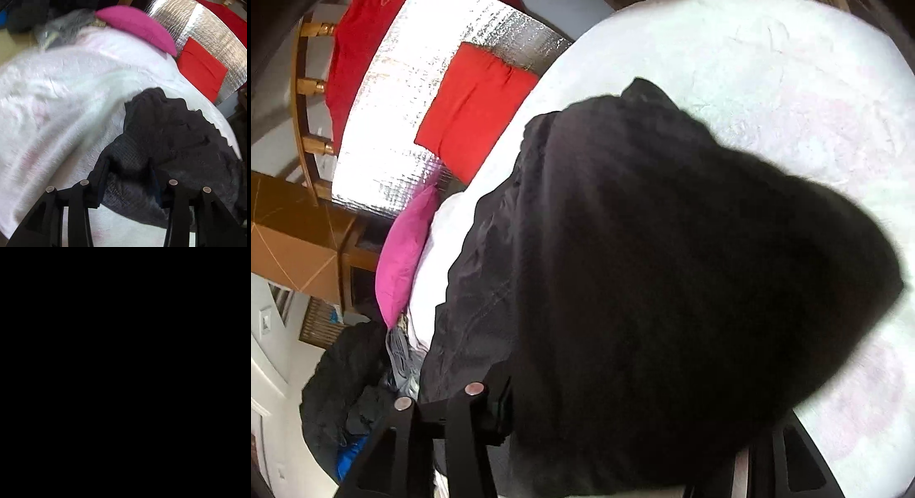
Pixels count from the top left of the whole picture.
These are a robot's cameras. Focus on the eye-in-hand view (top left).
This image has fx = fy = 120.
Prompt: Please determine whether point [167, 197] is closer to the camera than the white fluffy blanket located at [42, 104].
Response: Yes

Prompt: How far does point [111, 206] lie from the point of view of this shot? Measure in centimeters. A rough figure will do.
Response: About 11 centimeters from the camera.

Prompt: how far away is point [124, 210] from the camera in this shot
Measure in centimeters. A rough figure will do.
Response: It's about 11 centimeters away.

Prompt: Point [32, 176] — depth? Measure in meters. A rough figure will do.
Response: It's roughly 0.11 meters from the lens.

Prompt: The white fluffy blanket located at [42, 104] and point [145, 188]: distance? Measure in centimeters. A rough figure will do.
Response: About 21 centimeters, straight-line.

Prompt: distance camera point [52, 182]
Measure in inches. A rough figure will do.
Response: Point [52, 182] sits about 5 inches away.

